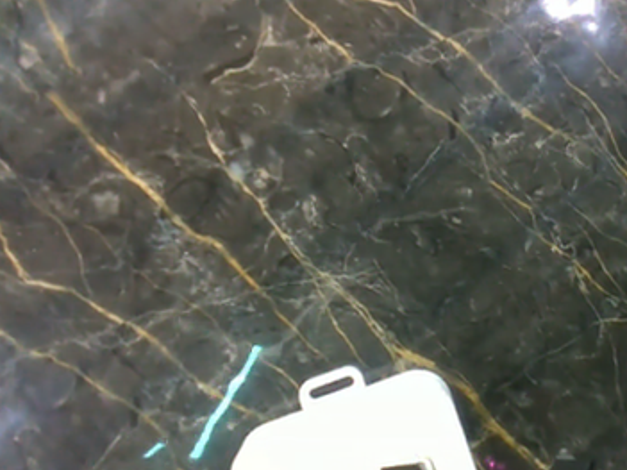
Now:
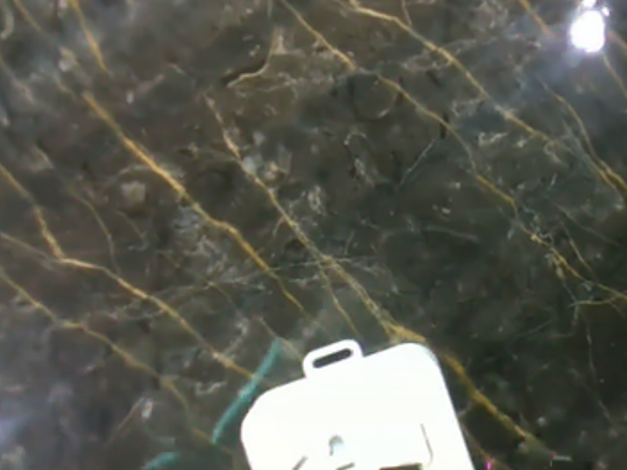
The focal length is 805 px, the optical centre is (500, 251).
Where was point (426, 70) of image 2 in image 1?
[433, 63]
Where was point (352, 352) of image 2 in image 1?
[354, 381]
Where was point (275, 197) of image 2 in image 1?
[266, 208]
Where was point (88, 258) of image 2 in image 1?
[56, 279]
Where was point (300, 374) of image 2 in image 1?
[296, 405]
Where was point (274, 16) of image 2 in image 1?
[262, 4]
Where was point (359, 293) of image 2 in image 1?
[361, 314]
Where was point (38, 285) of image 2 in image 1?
[0, 310]
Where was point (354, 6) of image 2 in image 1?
out of view
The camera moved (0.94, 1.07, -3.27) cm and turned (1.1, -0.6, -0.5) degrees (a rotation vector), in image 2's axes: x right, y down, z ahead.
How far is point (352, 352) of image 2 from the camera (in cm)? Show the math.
In image 1: (354, 381)
Lens distortion: small
Corrected for the turn = (354, 381) rotated by (-1.1, 0.6, 0.5) degrees = (361, 395)
Shift in y = 395 − 352 = 43 px
Pixels from centre = 395 − 251 = 144 px
Depth = (focal length × move down − pixels from centre × move ahead) / shift = (805 × 1.07 − 144 × (-3.27)) / 43 = (861.35 − (-470.88)) / 43 = 1332.23 / 43 = 31.0 cm
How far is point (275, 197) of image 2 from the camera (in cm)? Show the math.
In image 1: (266, 208)
Lens distortion: small
Corrected for the turn = (266, 208) rotated by (-1.1, 0.6, 0.5) degrees = (276, 222)
Shift in y = 222 − 197 = 25 px
Pixels from centre = 222 − 251 = -29 px
Depth = (focal length × move down − pixels from centre × move ahead) / shift = (805 × 1.07 − (-29) × (-3.27)) / 25 = (861.35 − 94.83) / 25 = 766.52 / 25 = 30.7 cm
